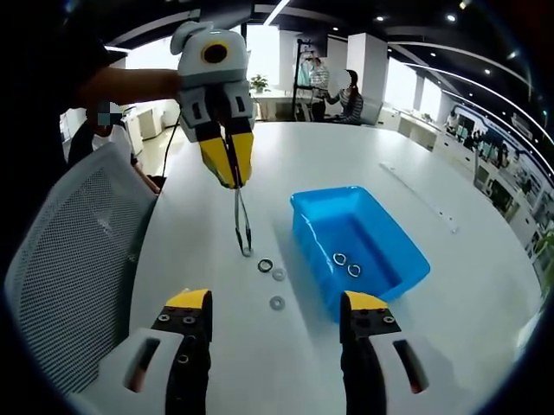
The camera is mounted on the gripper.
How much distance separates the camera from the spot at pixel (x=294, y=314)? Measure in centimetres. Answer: 16.8 cm
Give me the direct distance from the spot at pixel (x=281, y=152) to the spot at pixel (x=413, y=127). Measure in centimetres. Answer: 323.7 cm
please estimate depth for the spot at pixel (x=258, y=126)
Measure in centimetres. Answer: 68.9 cm
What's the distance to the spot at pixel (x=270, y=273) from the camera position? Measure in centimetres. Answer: 20.7 cm
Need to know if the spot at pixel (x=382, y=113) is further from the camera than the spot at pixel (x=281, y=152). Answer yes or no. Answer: Yes
